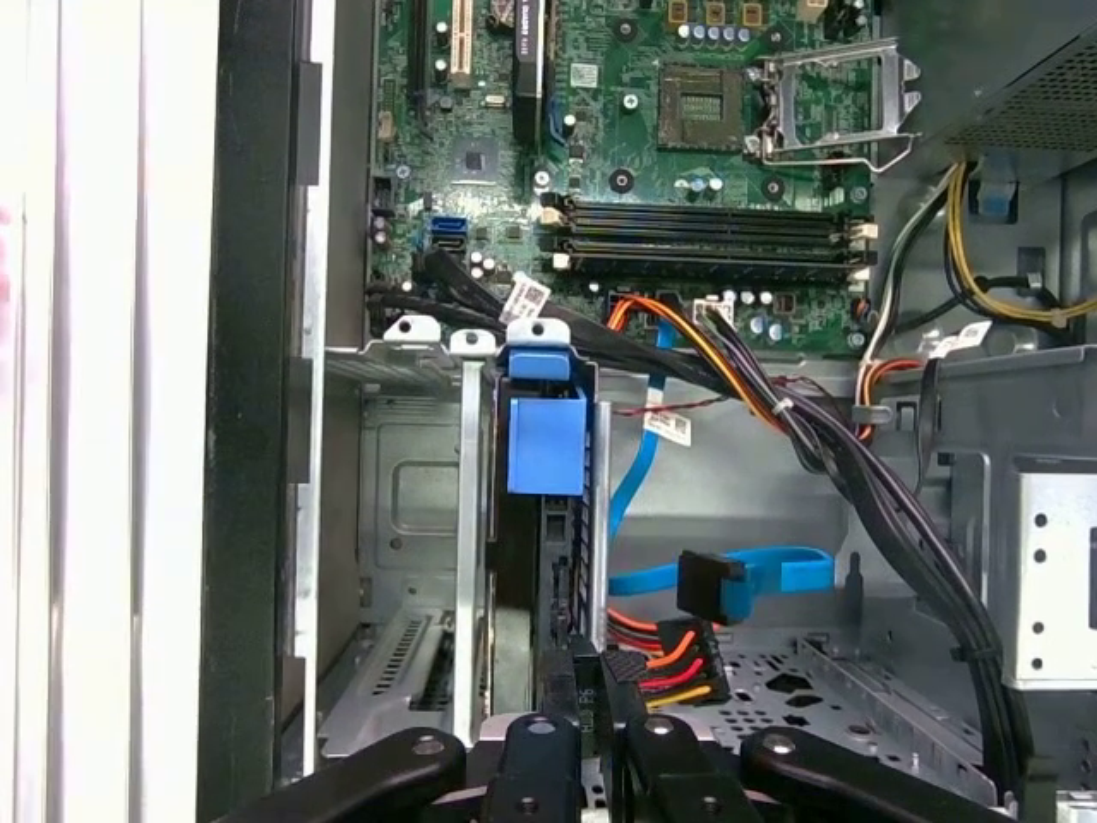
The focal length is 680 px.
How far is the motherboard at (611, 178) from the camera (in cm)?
33.4
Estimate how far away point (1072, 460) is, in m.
0.21
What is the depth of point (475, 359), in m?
0.19
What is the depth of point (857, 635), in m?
0.34
